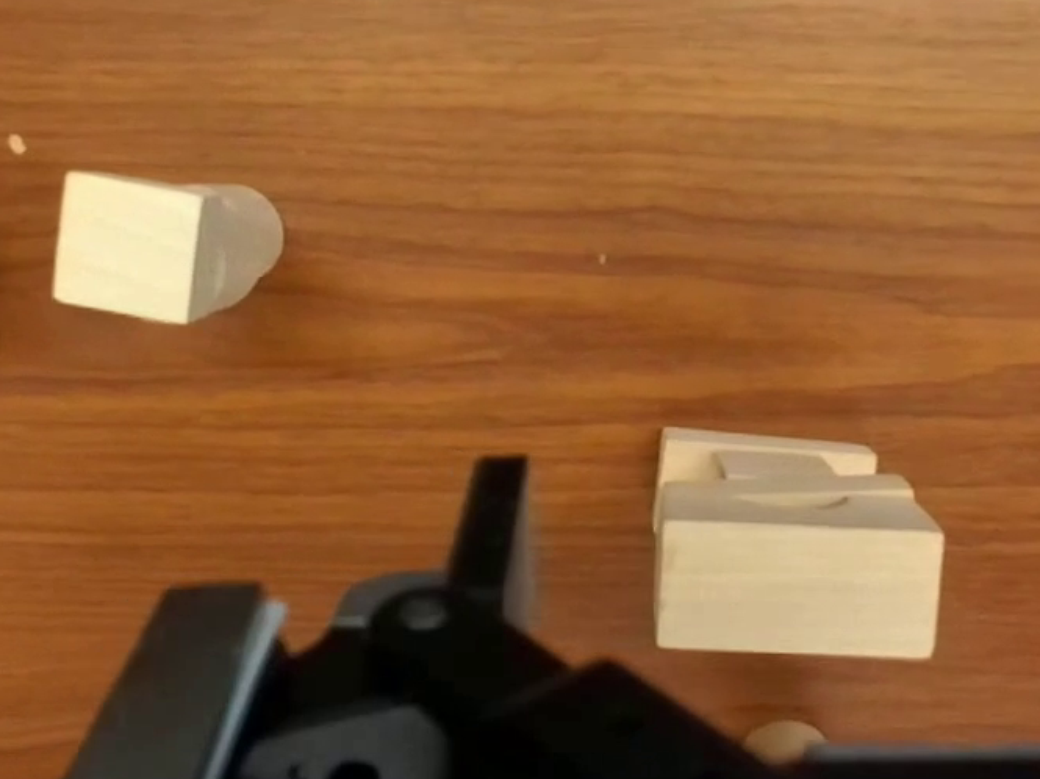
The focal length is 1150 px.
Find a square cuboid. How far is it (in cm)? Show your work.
Pixel: (129, 246)
Edge pixels: (162, 323), (175, 184)
Apparent size = √((175 − 162)² + (323 − 184)²) = 140 px
Physical size ≈ 3.2 cm
Distance from the camera = focal length × physical size ÷ apparent size = 1150 × 3.2 ÷ 140 = 26.3 cm
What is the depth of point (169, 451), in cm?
34.3
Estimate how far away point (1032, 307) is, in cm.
34.0
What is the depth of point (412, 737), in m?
0.110
